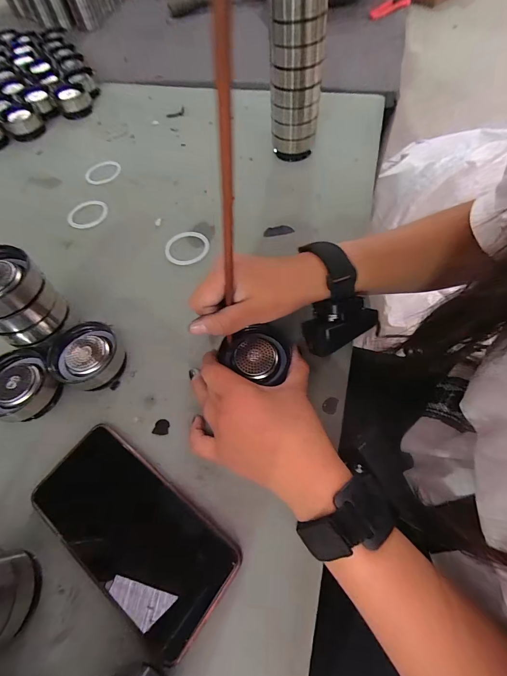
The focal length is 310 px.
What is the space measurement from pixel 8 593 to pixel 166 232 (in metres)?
0.37

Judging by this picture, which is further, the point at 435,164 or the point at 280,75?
the point at 435,164

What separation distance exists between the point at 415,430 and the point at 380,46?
0.75 metres

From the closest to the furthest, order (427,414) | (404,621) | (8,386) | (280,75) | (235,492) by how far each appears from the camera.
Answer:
(404,621), (235,492), (8,386), (427,414), (280,75)

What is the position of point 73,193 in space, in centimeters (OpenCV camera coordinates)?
(-27.2, -21.9, 46.9)

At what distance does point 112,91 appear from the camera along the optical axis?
59.5 centimetres

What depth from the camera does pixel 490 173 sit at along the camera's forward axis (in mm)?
453

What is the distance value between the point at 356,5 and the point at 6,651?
1.21m

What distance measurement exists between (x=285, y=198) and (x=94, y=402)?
0.34 metres

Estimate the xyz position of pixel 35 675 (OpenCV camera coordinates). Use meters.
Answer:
(-0.144, 0.224, 0.205)

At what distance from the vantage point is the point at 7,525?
24.8 centimetres

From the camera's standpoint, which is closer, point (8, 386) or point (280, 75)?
point (8, 386)

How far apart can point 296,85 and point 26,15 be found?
1.00 meters

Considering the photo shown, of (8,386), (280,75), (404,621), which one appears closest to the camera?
(404,621)

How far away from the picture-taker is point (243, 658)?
8.31 inches

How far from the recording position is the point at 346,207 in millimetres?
416

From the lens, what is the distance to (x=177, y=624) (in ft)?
0.90

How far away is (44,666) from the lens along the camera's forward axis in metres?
0.21

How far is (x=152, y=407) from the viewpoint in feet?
0.95

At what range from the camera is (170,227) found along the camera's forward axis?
1.346ft

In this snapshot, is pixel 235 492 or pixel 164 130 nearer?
pixel 235 492

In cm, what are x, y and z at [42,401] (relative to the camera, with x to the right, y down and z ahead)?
(-19.6, 5.9, 28.7)

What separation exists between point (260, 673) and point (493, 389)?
0.24 metres
